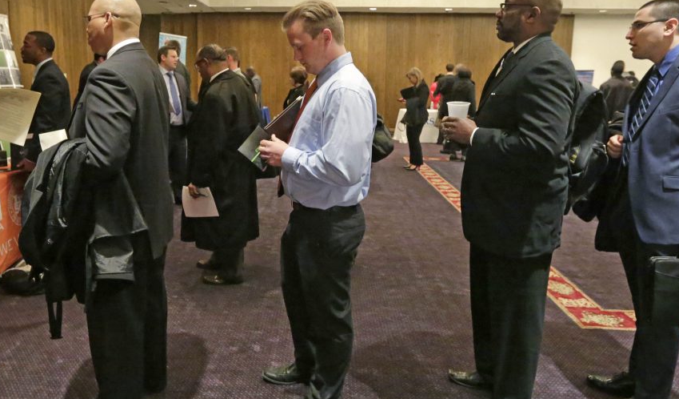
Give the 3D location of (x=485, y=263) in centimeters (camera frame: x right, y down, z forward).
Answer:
(58, 26, 233)

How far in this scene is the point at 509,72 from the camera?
1.96 meters

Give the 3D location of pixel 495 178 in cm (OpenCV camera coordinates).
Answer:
(53, -7, 199)

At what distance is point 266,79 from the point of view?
1206cm

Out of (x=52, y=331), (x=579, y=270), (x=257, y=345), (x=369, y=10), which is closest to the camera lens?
(x=52, y=331)

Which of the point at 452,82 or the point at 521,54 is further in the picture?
the point at 452,82

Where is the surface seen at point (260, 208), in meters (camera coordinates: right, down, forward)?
(-0.81, 0.09, 5.70)

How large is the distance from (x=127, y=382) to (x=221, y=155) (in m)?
1.72

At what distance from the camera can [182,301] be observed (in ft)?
10.8

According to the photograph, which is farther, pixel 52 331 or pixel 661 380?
pixel 661 380

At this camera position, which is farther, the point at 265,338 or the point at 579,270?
the point at 579,270

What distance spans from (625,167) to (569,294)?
1.71m

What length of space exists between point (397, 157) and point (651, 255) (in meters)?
7.53

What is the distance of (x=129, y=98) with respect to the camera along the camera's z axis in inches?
67.5

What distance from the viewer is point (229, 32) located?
11.8m

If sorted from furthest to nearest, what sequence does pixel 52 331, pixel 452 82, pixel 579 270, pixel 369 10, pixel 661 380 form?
pixel 369 10
pixel 452 82
pixel 579 270
pixel 661 380
pixel 52 331

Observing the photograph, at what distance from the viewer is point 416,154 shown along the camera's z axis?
8.18m

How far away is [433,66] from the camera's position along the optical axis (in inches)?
476

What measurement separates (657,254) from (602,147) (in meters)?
0.44

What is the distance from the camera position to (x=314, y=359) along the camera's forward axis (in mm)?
2440

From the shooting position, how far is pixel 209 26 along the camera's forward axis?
11.8m

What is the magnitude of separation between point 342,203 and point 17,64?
14.8ft

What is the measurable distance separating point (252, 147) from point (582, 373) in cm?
186
